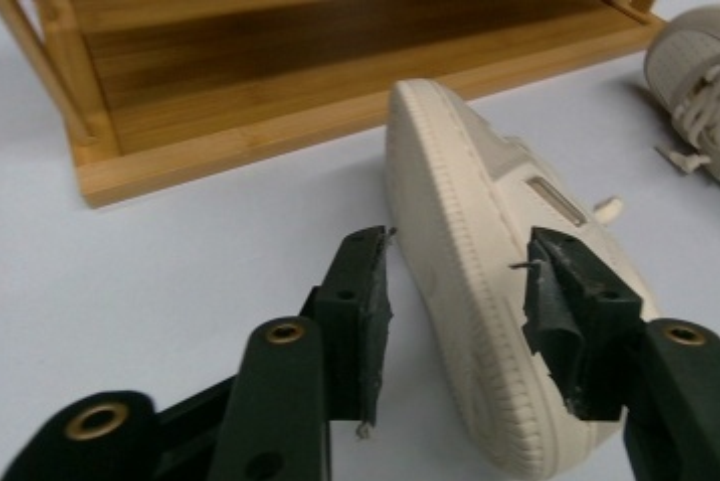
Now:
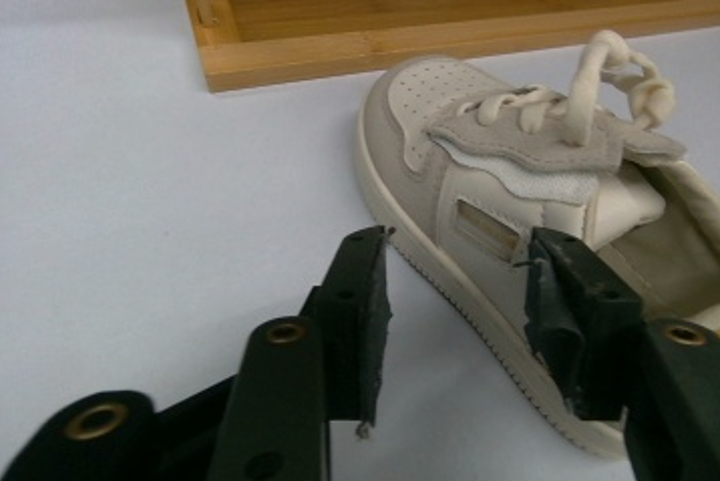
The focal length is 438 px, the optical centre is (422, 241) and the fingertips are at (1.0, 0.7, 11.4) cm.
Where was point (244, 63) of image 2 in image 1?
[121, 177]
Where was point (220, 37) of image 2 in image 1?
[99, 153]
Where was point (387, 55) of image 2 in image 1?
[263, 147]
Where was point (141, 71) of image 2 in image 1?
[19, 198]
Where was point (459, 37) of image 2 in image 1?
[333, 118]
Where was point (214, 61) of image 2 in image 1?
[91, 179]
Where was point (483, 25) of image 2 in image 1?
[356, 103]
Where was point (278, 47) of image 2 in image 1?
[156, 156]
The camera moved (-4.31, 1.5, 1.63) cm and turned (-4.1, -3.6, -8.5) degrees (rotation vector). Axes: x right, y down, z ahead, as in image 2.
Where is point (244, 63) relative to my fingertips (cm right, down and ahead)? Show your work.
In image 1: (121, 177)
Lens distortion: small
With the camera's turn undone = (121, 177) rotated by (4.1, 3.6, 8.5) degrees = (170, 107)
Parallax in x = 170 − 244 = -74 px
Pixels from centre = 170 − 422 = -252 px
Depth = (focal length × move right − pixels from centre × move ahead) ÷ parallax = (438 × (-4.31) − (-252) × 1.63) ÷ (-74) = (-1887.78 − (-410.76)) ÷ (-74) = -1477.02 ÷ (-74) = 20.0 cm
Right of the camera = (x − centre x) × depth ÷ focal length = (244 − 422) × 20.0 ÷ 438 = -8.1 cm
Down from the camera = (y − centre y) × depth ÷ focal length = (63 − 241) × 20.0 ÷ 438 = -8.1 cm
Offset = (right, down, depth) − fingertips = (-8.1, -8.1, 20.0) − (1.0, 0.7, 11.4) = (-9.1, -8.8, 8.6) cm
Would the fingertips close on that exact spot? no
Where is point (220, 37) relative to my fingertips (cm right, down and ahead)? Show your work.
In image 1: (99, 153)
Lens distortion: small
With the camera's turn undone = (99, 153) rotated by (4.1, 3.6, 8.5) degrees = (152, 80)
Parallax in x = 152 − 220 = -68 px
Pixels from centre = 152 − 422 = -270 px
Depth = (focal length × move right − pixels from centre × move ahead) ÷ parallax = (438 × (-4.31) − (-270) × 1.63) ÷ (-68) = (-1887.78 − (-440.1)) ÷ (-68) = -1447.68 ÷ (-68) = 21.3 cm
Right of the camera ≈ -9.9 cm
Down from the camera ≈ -10.1 cm
Offset = (right, down, depth) − fingertips = (-9.9, -10.1, 21.3) − (1.0, 0.7, 11.4) = (-10.9, -10.8, 9.9) cm
Would the fingertips close on that exact spot? no
